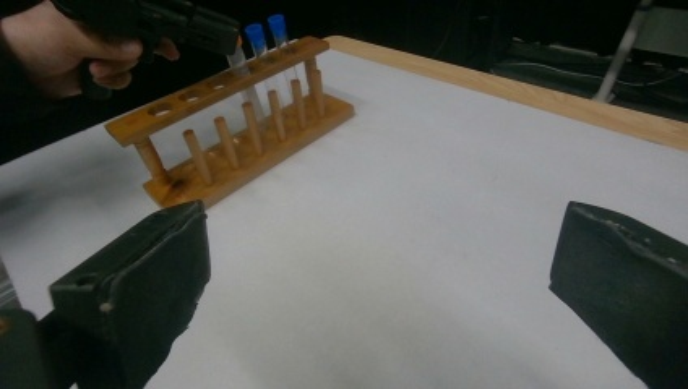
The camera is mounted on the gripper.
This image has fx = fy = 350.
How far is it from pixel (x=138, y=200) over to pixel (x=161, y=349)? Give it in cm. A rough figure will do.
33 centimeters

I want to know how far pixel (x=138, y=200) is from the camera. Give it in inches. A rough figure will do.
14 inches

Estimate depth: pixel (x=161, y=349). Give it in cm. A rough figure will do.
7 centimeters

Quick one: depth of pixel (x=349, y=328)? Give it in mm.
238 millimeters

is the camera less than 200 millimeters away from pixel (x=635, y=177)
no

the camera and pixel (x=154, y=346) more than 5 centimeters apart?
yes

